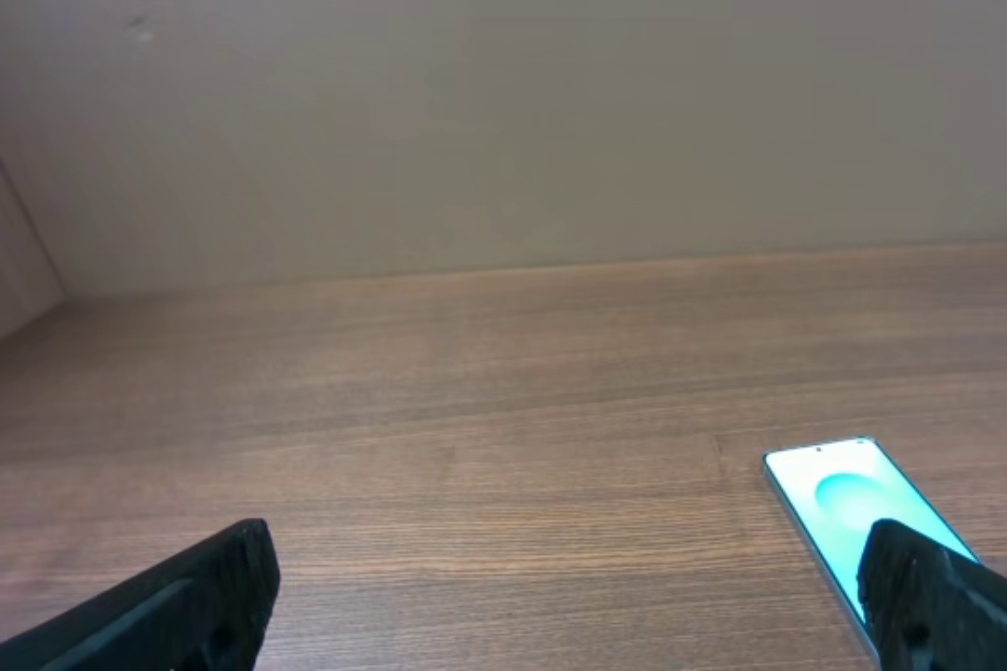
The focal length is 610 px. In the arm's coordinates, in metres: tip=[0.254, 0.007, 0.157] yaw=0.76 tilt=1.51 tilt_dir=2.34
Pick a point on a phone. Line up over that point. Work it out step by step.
Phone: at (841, 485)
Where the gripper would land: below the image
Gap right in the image ≈ 0.135 m
Gap up in the image ≈ 0.178 m
Image right, in the arm's axes = (cos(yaw), sin(yaw)) = (cos(0.76), sin(0.76)) = (0.725, 0.689)
Image up, in the arm's axes = (-sin(yaw), cos(yaw)) = (-0.689, 0.725)
Move = gap right × image right + gap up × image up = 0.135 × (0.725, 0.689) + 0.178 × (-0.689, 0.725) = (-0.025, 0.222) m
Goal = tip + move = (0.254, 0.007) + (-0.025, 0.222) = (0.229, 0.229) m
Distance to move = √((-0.025)² + 0.222²) = 0.223 m
Lined up already (within 0.02 m)? 0.223 ≥ 0.02, so no
